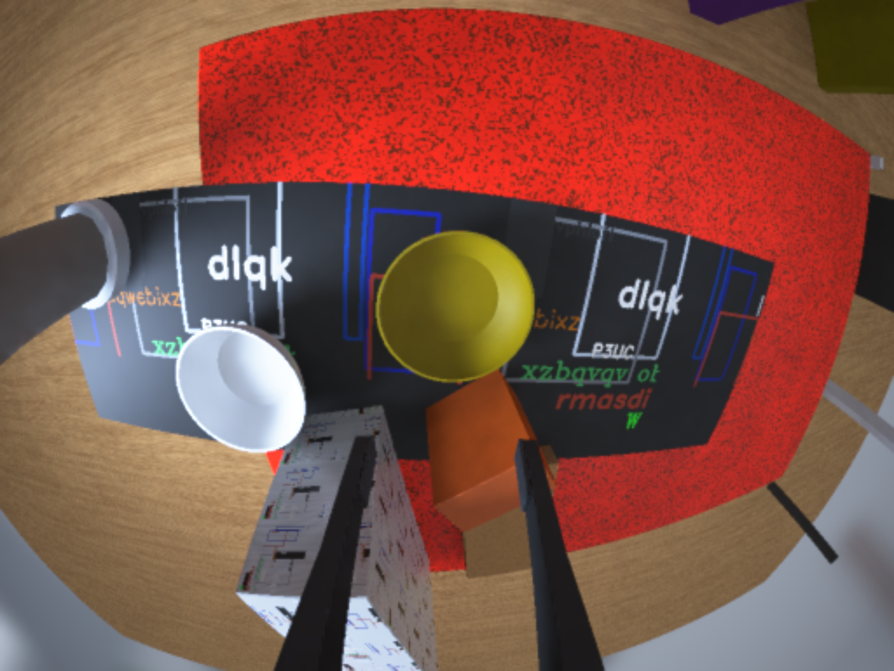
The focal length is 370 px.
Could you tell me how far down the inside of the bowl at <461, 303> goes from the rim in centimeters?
2.5
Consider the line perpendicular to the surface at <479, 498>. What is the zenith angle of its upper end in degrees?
1
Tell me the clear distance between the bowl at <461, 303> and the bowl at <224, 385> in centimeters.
6.0
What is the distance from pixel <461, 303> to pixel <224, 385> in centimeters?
19.7
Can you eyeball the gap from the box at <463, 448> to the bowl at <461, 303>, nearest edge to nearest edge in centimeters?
1.5
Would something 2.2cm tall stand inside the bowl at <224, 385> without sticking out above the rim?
yes
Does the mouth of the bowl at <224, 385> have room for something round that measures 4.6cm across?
yes
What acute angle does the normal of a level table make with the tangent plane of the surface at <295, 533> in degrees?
0
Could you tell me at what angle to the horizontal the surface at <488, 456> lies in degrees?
90
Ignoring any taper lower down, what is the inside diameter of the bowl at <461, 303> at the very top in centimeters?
9.7
